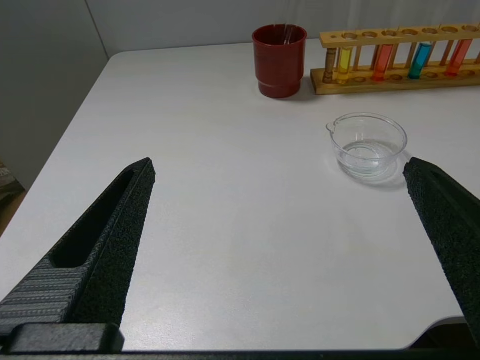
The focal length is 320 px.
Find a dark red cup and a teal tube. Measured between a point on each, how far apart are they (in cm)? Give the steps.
Dark red cup: at (277, 56), depth ≈ 46.2 cm
Teal tube: at (420, 61), depth ≈ 49.2 cm
Gap across the image ≈ 22.1 cm
Depth gap = 49.2 − 46.2 = 3.0 cm
Total distance = √(gap across the image² + depth gap²) = √(22.1² + 3.0²) = 22.3 cm
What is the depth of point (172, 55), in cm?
65.5
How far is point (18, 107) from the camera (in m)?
0.796
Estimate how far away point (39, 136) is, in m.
0.866
